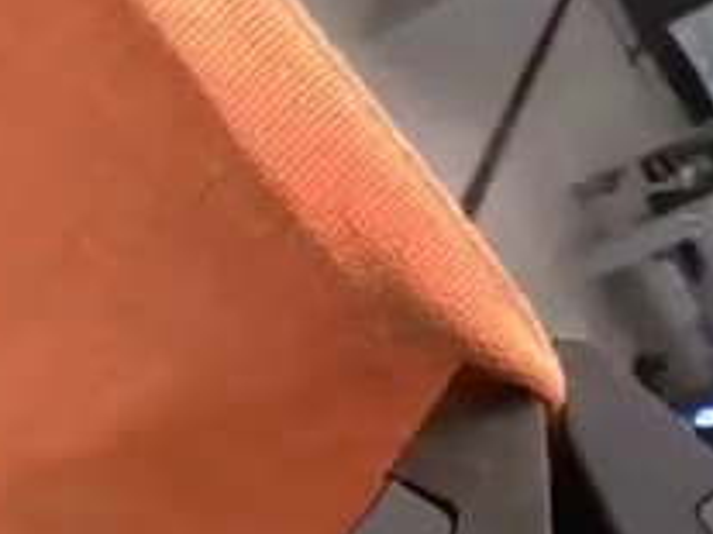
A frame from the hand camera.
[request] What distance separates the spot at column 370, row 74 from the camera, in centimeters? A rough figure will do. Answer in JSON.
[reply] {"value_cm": 313}
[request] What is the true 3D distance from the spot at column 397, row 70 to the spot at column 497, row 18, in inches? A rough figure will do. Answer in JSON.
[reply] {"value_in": 35}
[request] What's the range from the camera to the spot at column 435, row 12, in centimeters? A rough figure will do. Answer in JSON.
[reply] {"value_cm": 331}
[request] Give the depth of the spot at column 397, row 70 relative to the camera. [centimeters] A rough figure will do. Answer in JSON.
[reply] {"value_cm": 327}
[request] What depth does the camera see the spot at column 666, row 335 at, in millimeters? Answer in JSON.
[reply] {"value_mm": 3756}
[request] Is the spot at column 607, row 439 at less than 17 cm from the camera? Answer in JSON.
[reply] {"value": true}
